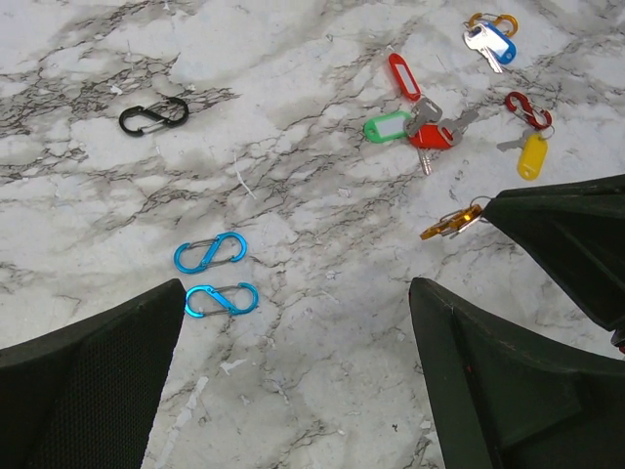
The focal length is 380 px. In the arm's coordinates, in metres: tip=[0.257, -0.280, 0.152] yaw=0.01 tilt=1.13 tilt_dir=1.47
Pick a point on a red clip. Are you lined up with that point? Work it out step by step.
Red clip: pixel (411, 90)
Going straight down, the gripper lands at: (264, 309)
Error right in the image ≈ 0.127 m
Error up in the image ≈ 0.194 m
Image right, in the arm's axes = (cos(yaw), sin(yaw)) = (cos(0.01), sin(0.01)) = (1.000, 0.010)
Image up, in the arm's axes = (-sin(yaw), cos(yaw)) = (-0.010, 1.000)
Move = error right · image right + error up · image up = 0.127 · (1.000, 0.010) + 0.194 · (-0.010, 1.000) = (0.125, 0.195) m
Target = tip + move = (0.257, -0.280) + (0.125, 0.195) = (0.382, -0.085) m
Length of the move = √(0.125² + 0.195²) = 0.232 m
Lined up (within 0.02 m)? 0.232 ≥ 0.02, so no
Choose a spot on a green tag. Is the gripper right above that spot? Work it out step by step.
Green tag: pixel (383, 129)
Going straight down, the gripper lands at: (264, 309)
Error right in the image ≈ 0.098 m
Error up in the image ≈ 0.152 m
Image right, in the arm's axes = (cos(yaw), sin(yaw)) = (cos(0.01), sin(0.01)) = (1.000, 0.010)
Image up, in the arm's axes = (-sin(yaw), cos(yaw)) = (-0.010, 1.000)
Move = error right · image right + error up · image up = 0.098 · (1.000, 0.010) + 0.152 · (-0.010, 1.000) = (0.096, 0.153) m
Target = tip + move = (0.257, -0.280) + (0.096, 0.153) = (0.353, -0.127) m
Length of the move = √(0.096² + 0.153²) = 0.181 m
Lined up (within 0.02 m)? 0.181 ≥ 0.02, so no
